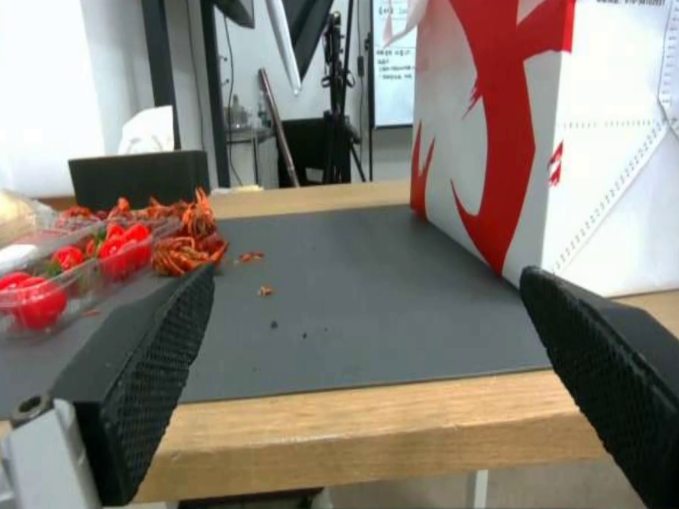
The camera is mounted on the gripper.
[request] Find the distance between the point at <361, 120> and the takeout bag at <547, 134>. Measure in mm. Digits only.
[reply] 2472
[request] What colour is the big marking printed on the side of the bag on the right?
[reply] The marking is red.
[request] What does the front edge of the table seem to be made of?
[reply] It seems to be made of wood.
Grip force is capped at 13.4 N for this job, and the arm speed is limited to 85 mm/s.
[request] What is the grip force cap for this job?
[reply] 13.4 N
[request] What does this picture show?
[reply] A gripper's two black fingers face a table with a dark mat, where clear containers of red food and a pile of reddish-orange pieces sit on the left and a large bag stands on the right.
